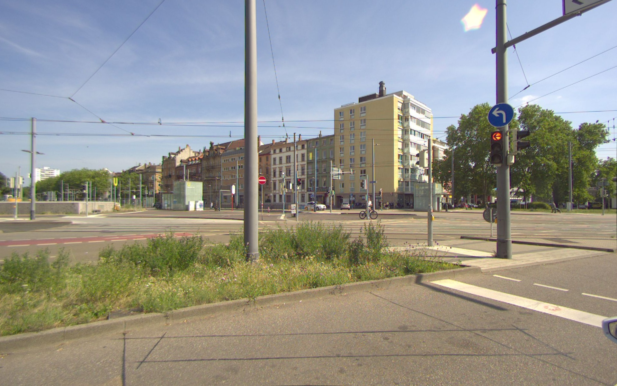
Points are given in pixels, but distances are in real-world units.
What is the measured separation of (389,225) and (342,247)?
35.2 feet

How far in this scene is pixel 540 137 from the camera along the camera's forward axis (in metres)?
56.4

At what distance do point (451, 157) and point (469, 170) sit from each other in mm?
7178

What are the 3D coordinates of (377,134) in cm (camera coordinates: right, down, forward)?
(1422, -1252, 6773)

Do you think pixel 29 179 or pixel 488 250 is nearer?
pixel 488 250

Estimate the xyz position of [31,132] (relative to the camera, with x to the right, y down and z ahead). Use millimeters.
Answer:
(-20357, -4410, 23022)

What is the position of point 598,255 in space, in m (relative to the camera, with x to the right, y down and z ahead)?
(7.52, 1.52, 8.27)

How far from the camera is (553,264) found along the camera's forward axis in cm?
715

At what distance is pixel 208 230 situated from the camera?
15139mm

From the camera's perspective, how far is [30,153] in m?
22.9

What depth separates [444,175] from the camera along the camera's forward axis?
6227 cm

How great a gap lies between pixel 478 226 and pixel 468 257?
33.3ft

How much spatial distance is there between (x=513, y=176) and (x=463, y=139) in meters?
11.9

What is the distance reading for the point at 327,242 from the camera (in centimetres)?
733

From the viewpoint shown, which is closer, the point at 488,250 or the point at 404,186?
the point at 488,250

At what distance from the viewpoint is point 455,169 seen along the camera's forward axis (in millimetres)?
60232

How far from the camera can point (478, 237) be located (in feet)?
40.1

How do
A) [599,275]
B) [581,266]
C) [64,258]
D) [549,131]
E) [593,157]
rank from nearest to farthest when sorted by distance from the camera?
1. [599,275]
2. [581,266]
3. [64,258]
4. [549,131]
5. [593,157]

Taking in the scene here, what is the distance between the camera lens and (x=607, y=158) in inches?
2445

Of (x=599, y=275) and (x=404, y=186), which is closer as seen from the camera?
(x=599, y=275)

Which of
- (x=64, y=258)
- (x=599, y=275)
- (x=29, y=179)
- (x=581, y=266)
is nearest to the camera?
(x=599, y=275)

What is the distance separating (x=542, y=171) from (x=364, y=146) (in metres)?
34.0

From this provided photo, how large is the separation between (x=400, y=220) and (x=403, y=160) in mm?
49032
